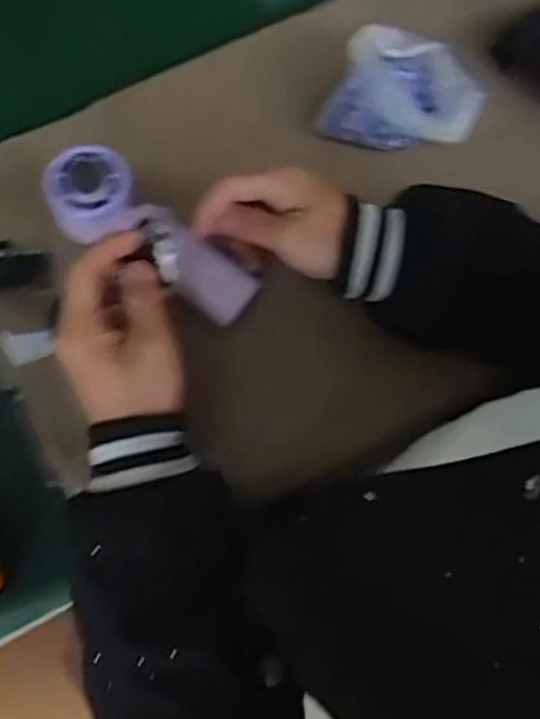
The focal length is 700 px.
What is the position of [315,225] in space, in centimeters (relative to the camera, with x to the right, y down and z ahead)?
(2.8, -8.7, 45.8)

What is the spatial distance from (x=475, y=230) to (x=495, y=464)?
0.257m

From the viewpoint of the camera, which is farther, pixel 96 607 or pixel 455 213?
pixel 455 213

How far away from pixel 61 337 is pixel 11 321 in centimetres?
12.2

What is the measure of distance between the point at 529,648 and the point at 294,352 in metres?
0.296

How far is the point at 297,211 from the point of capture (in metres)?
0.460

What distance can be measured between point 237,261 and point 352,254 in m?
0.085

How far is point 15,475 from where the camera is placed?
47.9 centimetres

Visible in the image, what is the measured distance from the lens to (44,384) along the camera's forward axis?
487mm

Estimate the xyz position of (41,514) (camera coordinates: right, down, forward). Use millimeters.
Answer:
(-156, 105, 469)

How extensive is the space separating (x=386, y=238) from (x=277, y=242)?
0.077 m

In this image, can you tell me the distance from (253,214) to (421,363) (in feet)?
0.525

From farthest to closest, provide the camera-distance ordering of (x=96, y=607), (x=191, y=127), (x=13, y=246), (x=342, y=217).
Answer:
(x=191, y=127) > (x=13, y=246) > (x=342, y=217) > (x=96, y=607)

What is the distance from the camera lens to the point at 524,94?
0.584 metres

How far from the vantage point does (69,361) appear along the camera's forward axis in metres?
0.403

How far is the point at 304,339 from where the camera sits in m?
0.507

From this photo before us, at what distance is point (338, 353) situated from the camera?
0.509 meters

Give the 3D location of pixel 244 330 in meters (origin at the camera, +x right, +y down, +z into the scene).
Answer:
(-0.020, -0.021, 0.505)

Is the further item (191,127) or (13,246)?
(191,127)

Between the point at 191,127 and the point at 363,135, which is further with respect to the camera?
the point at 191,127

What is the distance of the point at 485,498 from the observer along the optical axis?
297mm

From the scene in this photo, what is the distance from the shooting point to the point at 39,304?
50.4cm

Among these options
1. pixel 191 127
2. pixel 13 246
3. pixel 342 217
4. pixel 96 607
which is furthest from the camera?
pixel 191 127
